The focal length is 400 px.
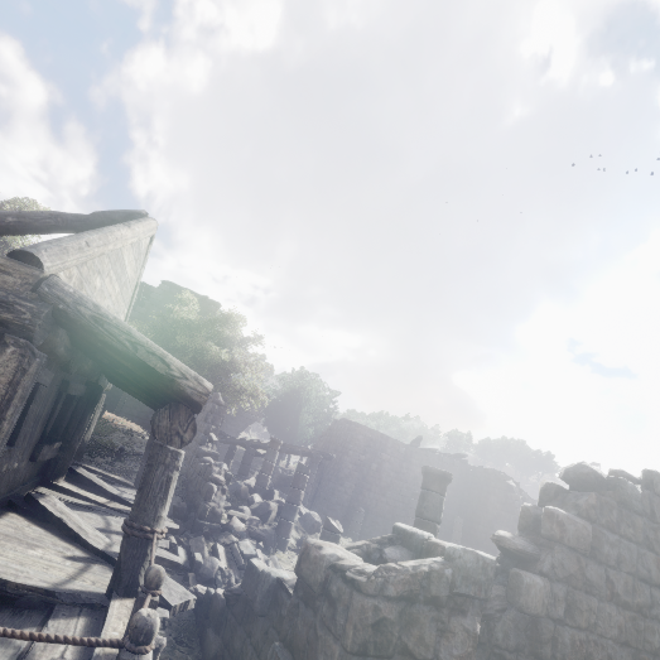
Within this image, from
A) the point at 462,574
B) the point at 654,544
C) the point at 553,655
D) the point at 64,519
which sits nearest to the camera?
the point at 462,574

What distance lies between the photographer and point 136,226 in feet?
27.9

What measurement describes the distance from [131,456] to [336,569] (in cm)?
1375

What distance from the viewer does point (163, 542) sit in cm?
767

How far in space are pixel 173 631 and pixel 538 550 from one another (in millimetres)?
6377

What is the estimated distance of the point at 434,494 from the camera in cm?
775

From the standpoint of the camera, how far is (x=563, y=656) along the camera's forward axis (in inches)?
182

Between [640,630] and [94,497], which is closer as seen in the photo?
[640,630]

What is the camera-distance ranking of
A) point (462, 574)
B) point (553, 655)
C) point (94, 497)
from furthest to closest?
point (94, 497) → point (553, 655) → point (462, 574)

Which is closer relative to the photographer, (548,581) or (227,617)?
(548,581)

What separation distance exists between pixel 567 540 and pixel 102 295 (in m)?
9.07

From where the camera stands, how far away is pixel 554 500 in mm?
5751

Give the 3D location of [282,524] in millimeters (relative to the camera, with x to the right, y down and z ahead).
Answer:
(-1562, 6364, 13143)

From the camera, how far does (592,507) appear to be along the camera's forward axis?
5.35m

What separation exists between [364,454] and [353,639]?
74.4 feet

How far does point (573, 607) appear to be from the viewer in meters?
4.83

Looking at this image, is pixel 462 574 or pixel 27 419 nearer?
pixel 462 574

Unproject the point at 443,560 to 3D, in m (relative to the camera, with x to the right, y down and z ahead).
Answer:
(1.11, 2.26, 3.91)

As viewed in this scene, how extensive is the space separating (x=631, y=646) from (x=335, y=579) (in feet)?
14.3

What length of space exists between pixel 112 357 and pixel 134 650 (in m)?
3.69

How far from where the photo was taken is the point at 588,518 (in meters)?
5.28

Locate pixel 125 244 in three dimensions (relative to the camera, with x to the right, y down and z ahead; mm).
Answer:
(-3936, -1637, 7820)

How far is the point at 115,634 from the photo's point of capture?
12.5ft
